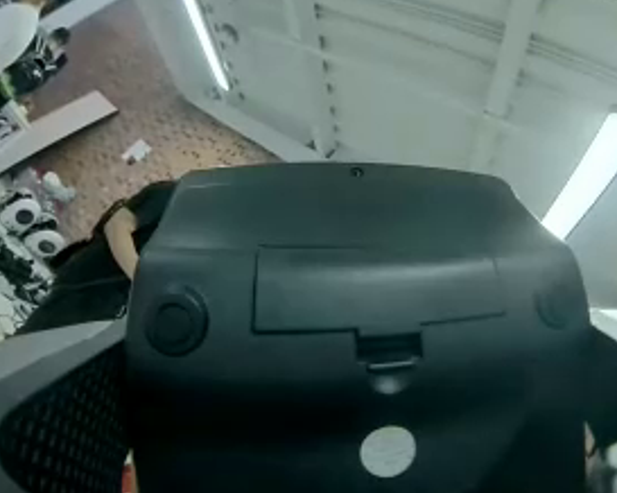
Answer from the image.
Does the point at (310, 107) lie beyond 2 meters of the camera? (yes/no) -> yes
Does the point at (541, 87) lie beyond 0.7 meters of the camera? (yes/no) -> yes
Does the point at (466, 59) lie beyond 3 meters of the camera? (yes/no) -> no
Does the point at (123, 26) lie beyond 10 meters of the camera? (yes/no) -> no
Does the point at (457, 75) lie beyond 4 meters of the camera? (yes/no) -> no
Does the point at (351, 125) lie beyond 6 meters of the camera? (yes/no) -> no
